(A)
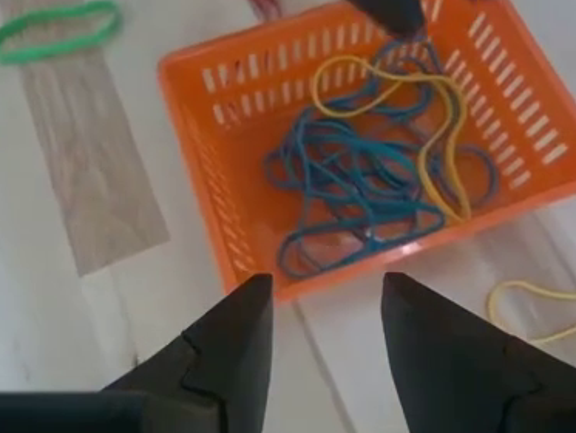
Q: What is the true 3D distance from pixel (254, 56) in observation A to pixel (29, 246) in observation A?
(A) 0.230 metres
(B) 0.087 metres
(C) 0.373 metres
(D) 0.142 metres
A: (D)
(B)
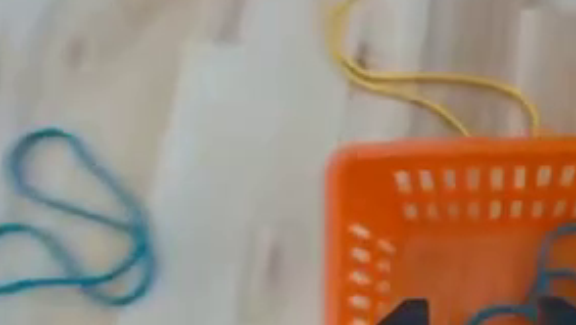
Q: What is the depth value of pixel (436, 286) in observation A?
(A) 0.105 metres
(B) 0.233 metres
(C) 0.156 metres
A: (B)
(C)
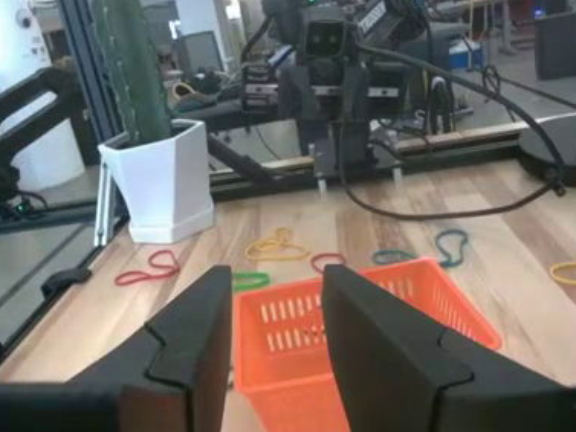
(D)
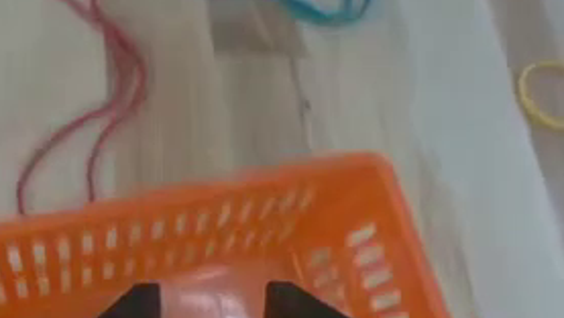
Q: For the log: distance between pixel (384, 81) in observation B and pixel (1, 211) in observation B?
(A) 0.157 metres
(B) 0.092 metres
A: (A)
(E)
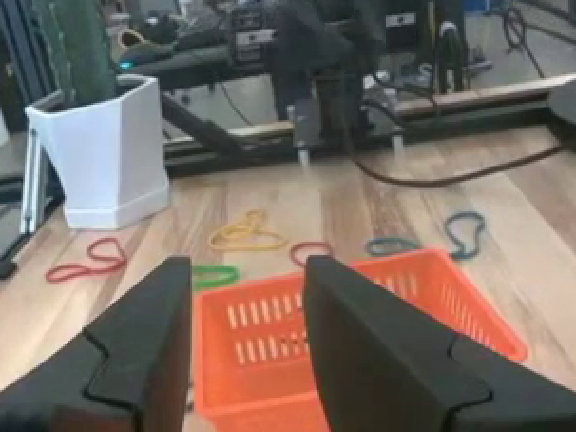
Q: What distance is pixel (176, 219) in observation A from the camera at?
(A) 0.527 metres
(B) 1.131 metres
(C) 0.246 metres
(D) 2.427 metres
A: (C)
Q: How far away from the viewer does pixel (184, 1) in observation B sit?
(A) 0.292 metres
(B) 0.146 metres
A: (A)
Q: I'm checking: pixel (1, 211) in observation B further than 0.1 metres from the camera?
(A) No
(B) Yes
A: (B)
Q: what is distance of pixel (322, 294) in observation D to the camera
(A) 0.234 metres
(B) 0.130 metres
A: (A)
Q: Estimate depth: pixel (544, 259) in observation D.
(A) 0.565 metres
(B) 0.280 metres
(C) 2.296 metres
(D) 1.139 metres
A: (B)
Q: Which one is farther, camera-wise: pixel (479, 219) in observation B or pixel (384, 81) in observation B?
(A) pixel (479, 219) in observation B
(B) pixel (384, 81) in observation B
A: (B)
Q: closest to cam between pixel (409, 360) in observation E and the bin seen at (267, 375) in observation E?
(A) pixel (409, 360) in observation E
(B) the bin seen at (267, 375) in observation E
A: (A)
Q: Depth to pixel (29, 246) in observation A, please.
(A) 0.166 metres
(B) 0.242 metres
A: (B)
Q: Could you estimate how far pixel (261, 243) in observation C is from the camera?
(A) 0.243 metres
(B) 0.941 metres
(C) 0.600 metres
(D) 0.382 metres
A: (C)
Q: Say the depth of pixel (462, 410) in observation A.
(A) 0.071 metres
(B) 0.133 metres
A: (A)
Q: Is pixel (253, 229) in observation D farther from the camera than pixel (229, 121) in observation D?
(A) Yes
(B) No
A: (B)
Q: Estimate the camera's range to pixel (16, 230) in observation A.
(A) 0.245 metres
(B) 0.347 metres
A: (A)
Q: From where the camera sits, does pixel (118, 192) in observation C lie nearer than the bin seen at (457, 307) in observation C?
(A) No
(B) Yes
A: (A)
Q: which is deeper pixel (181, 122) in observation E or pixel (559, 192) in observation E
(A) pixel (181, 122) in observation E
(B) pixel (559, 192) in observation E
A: (A)
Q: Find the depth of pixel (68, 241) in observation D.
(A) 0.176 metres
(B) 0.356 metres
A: (A)
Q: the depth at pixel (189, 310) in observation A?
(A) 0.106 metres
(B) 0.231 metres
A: (B)
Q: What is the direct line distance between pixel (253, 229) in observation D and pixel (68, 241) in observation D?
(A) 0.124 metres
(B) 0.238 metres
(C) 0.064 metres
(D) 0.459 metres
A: (C)
